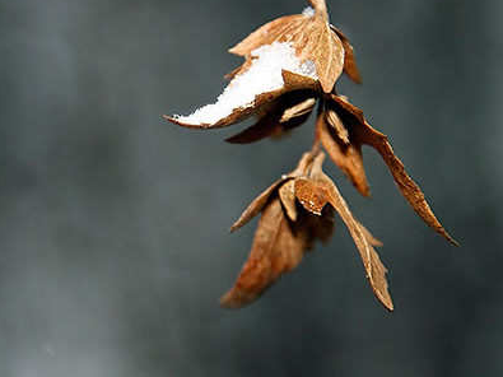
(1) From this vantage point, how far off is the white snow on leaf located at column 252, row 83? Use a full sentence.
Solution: In this image, the depth of the white snow on leaf located at column 252, row 83 is roughly 3.8 in.
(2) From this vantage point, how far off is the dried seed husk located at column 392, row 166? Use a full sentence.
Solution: In this image, the depth of the dried seed husk located at column 392, row 166 is roughly 3.5 in.
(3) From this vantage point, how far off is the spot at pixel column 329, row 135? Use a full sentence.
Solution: In this image, the depth of the spot at pixel column 329, row 135 is roughly 3.9 in.
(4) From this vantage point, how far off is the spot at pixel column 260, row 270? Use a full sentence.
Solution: In this image, the depth of the spot at pixel column 260, row 270 is roughly 4.2 in.
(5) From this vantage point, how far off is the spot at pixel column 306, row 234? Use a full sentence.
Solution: In this image, the depth of the spot at pixel column 306, row 234 is roughly 4.2 in.
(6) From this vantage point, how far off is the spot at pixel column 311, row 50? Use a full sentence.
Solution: In this image, the depth of the spot at pixel column 311, row 50 is roughly 3.7 in.
